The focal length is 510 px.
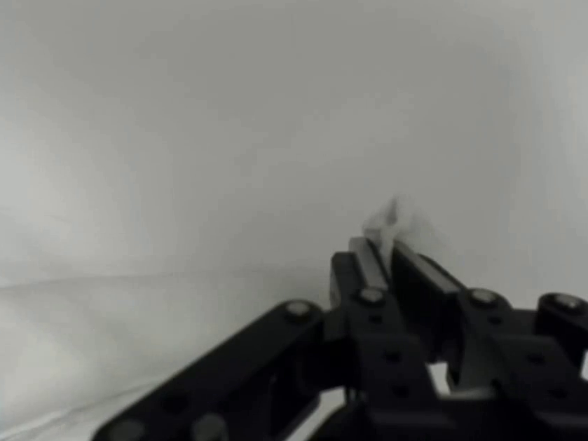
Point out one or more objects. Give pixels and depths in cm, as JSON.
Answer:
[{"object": "cloth", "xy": [69, 345], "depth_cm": 23.9}]

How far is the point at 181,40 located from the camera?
0.737ft

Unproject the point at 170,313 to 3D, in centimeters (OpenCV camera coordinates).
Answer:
(-6.0, 4.5, 24.9)

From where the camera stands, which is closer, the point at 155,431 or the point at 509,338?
the point at 155,431

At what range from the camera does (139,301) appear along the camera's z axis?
9.73 inches

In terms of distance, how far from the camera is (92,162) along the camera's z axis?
0.234 metres

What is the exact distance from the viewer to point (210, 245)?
248 mm

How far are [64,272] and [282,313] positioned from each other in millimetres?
166

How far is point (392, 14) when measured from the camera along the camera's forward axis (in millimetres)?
230

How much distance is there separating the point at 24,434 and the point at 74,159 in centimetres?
13.3

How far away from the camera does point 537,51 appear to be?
0.239 metres

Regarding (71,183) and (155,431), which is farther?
(71,183)

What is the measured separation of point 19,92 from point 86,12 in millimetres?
46

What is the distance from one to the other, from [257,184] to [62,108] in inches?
3.68

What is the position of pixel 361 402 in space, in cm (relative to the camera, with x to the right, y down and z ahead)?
(1.2, 3.3, 9.4)

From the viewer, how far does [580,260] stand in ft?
0.880

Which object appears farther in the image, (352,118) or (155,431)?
(352,118)

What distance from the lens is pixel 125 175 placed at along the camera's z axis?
0.776 feet
